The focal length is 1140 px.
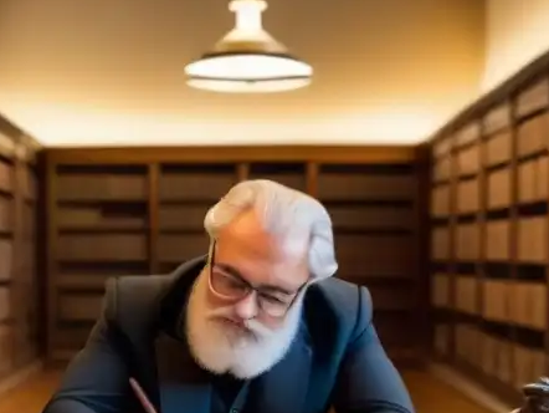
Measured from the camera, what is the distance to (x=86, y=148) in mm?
10146

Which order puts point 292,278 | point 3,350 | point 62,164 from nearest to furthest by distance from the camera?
point 292,278
point 3,350
point 62,164

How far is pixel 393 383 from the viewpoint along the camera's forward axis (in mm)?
2184

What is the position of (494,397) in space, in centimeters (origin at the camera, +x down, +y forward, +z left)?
(129, 781, -149)

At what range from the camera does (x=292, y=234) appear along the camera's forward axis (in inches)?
77.4

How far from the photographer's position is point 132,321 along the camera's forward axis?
2.23m

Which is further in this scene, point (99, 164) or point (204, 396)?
point (99, 164)

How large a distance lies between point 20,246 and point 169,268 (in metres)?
1.49

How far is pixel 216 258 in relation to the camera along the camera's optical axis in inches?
80.1

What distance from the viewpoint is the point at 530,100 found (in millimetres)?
7144

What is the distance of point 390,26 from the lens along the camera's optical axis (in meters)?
10.5

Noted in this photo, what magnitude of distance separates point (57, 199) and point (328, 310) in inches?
325

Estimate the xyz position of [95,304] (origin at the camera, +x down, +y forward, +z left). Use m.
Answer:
(0.87, 10.15, 1.61)

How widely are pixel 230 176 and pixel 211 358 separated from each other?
8202 millimetres

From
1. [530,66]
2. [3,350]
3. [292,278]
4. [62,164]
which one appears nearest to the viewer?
[292,278]

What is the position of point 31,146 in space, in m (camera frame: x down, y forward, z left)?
(-0.53, 9.88, 2.12)

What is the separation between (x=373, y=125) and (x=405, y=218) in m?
0.90

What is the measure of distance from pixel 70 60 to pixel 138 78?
0.64m

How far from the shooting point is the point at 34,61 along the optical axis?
1030cm

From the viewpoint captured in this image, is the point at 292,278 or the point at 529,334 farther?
the point at 529,334

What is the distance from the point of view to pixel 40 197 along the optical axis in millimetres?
10264

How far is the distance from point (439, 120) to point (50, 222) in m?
3.62

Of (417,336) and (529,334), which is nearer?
(529,334)
